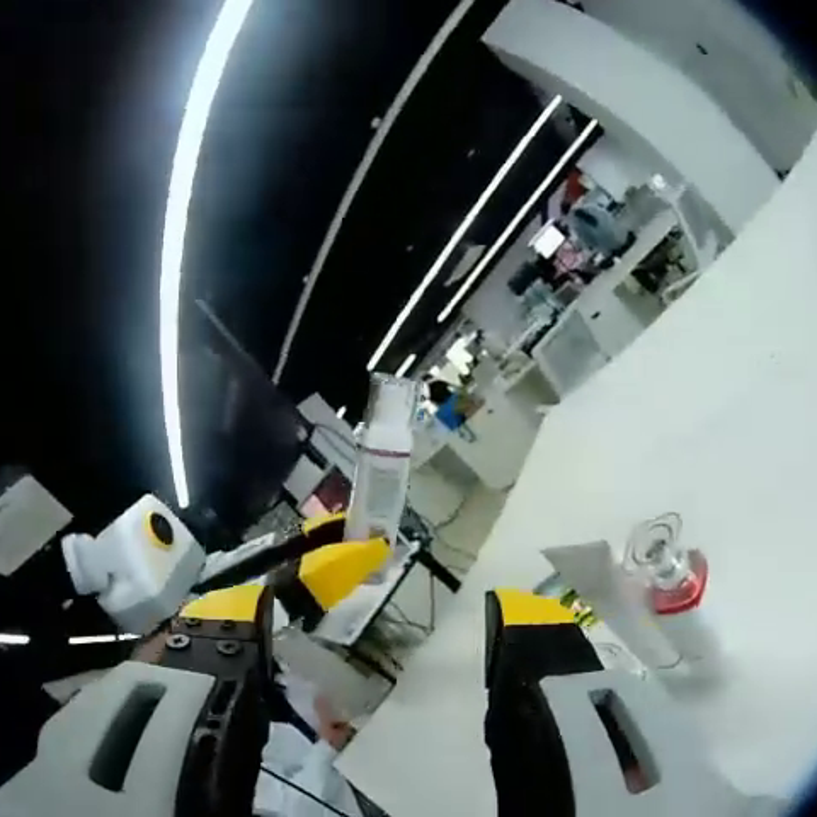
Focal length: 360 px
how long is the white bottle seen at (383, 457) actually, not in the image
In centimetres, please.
8.8 cm, roughly.
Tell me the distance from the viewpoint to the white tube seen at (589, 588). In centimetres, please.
17.8 cm.
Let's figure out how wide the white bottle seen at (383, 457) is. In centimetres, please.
I'd say 2.8 cm.
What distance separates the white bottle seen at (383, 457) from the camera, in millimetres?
It's 187 mm away.
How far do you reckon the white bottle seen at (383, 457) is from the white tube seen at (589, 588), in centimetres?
Around 16.0 cm.
